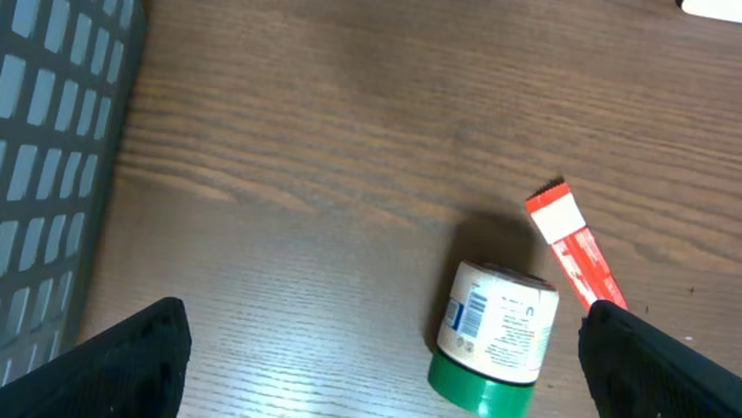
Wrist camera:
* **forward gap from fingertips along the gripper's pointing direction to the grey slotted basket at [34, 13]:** 13.9 cm
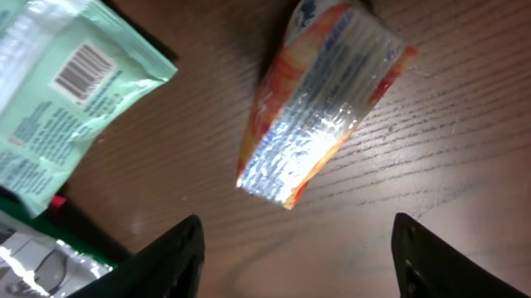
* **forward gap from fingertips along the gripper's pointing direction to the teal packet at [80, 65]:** 5.5 cm
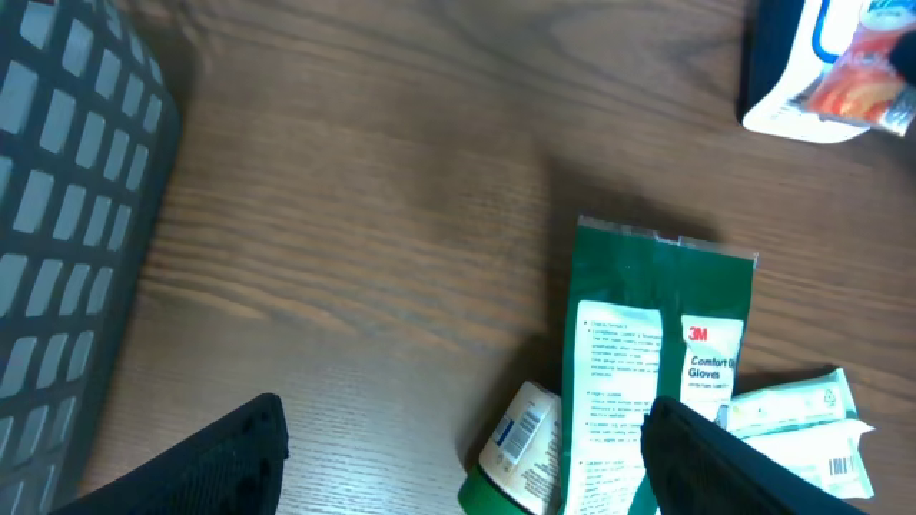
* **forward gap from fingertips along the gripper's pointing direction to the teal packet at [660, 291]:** 15.7 cm
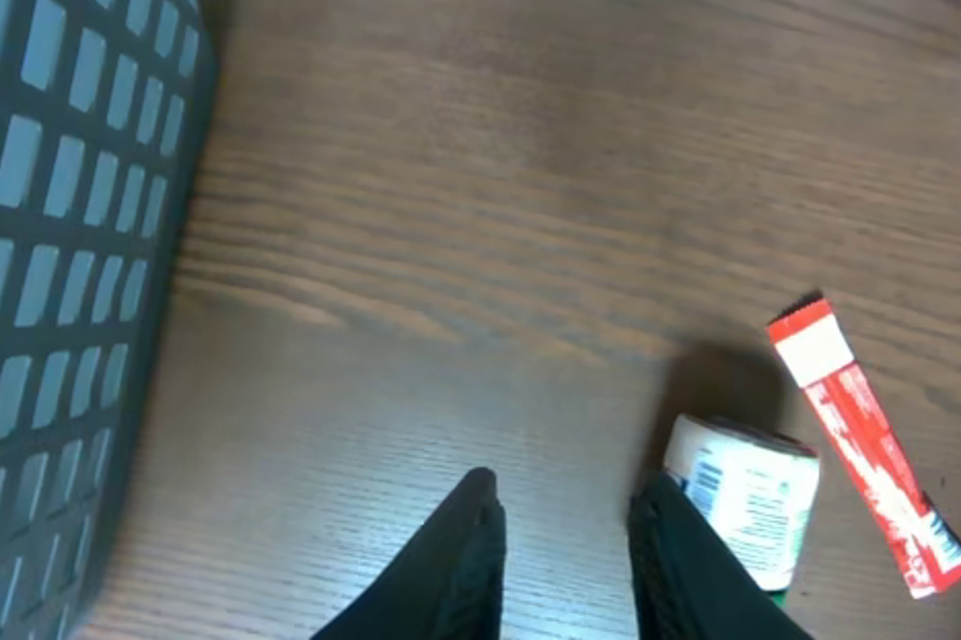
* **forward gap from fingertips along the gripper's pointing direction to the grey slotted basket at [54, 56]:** 13.9 cm
